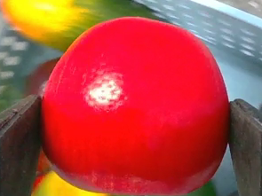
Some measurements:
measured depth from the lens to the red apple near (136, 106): 11.7 cm
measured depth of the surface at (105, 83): 12.0 cm
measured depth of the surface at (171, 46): 12.8 cm
